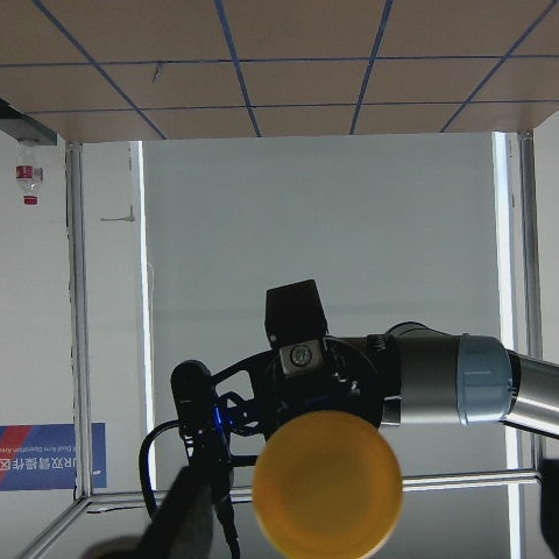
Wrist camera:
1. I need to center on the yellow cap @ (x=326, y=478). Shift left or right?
left
